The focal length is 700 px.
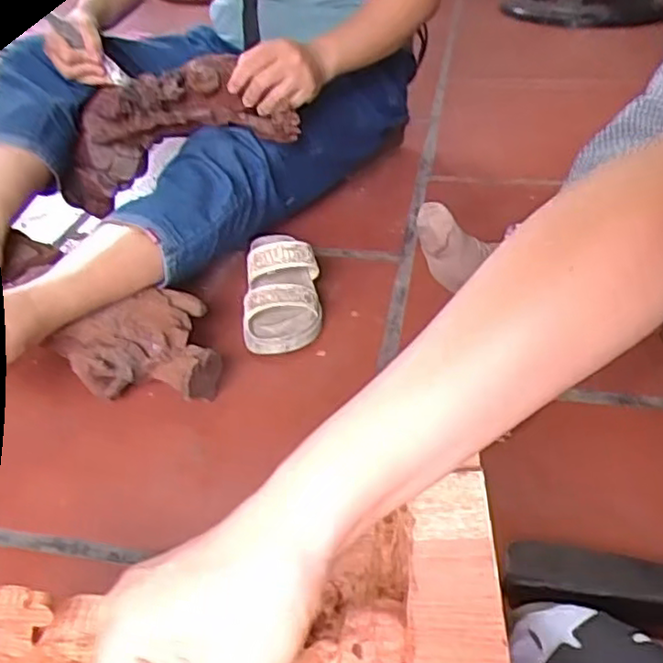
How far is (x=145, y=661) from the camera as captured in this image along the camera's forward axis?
24.2 cm

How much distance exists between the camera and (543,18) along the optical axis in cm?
191.0

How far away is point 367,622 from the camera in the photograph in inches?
11.97

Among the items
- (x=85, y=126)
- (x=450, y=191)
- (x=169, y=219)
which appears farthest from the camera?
(x=450, y=191)

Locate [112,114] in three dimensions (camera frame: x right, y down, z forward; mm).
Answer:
(-294, -291, 940)

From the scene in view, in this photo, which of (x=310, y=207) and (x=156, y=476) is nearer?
(x=156, y=476)

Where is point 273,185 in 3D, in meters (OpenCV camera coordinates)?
(-0.079, -0.198, 0.950)

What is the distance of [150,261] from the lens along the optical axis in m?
0.756

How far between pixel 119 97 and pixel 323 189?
320 millimetres

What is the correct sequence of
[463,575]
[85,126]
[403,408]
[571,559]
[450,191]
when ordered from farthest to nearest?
[450,191] → [85,126] → [571,559] → [463,575] → [403,408]

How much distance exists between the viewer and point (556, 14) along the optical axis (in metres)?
1.909

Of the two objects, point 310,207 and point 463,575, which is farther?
point 310,207

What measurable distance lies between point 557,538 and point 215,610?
42.5 centimetres

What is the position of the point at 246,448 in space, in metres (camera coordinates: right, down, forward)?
(-0.086, 0.119, 0.714)

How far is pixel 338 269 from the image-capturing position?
0.945 meters

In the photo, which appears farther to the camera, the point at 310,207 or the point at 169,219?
the point at 310,207

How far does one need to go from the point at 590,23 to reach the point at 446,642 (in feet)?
6.593

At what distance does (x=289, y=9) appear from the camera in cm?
103.5

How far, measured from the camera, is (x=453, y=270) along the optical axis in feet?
2.281

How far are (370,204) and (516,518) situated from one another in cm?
67.0

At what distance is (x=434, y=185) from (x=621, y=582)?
2.419ft

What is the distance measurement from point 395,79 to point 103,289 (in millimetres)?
557

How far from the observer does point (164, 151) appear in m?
1.160
